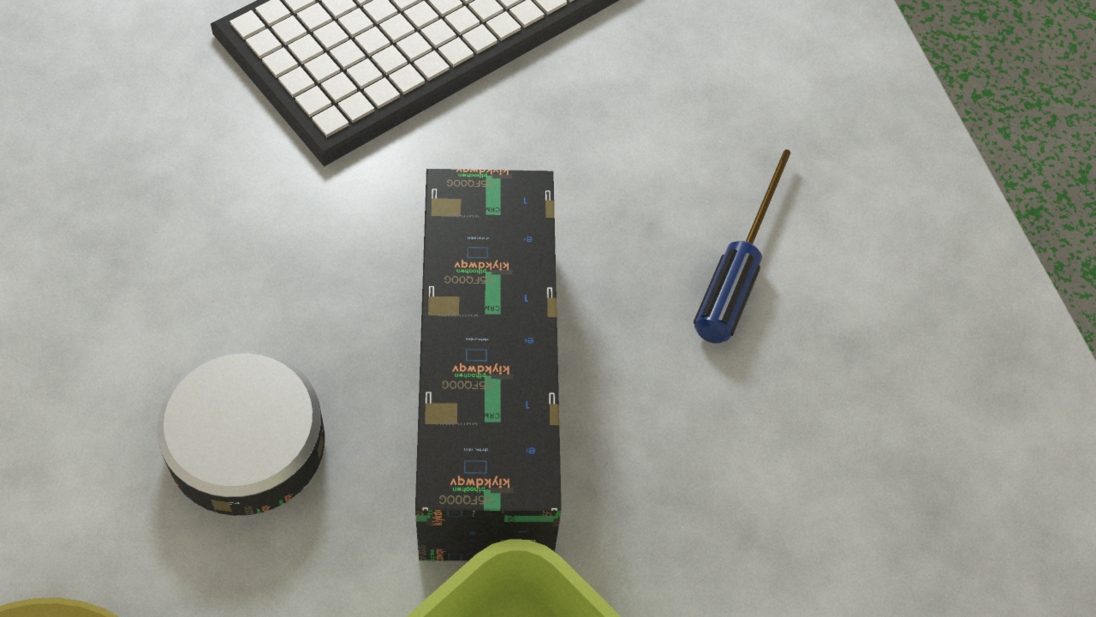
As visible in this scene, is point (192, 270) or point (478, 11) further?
point (478, 11)

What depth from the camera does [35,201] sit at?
2.739 feet

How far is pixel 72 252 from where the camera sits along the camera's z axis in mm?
819

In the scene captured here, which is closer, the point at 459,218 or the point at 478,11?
the point at 459,218

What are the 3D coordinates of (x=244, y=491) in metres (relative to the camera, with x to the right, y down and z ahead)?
(-0.155, 0.094, 0.715)

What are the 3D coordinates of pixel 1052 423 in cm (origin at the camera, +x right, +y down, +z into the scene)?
(28.8, 6.6, 79.6)

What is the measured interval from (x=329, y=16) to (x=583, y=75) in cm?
16.8

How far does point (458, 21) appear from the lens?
901 millimetres

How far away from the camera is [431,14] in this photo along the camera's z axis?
2.963ft

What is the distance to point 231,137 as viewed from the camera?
2.843 feet

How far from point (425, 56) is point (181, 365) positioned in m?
0.252

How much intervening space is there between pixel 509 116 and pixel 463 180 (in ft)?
0.417

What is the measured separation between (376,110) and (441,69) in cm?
5.1

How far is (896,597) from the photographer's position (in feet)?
2.425

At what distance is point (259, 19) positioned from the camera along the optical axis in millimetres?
893

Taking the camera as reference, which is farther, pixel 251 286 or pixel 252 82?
pixel 252 82

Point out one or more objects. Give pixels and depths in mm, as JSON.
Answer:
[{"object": "box", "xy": [487, 364], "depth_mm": 715}]

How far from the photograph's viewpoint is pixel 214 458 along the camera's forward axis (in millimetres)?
720
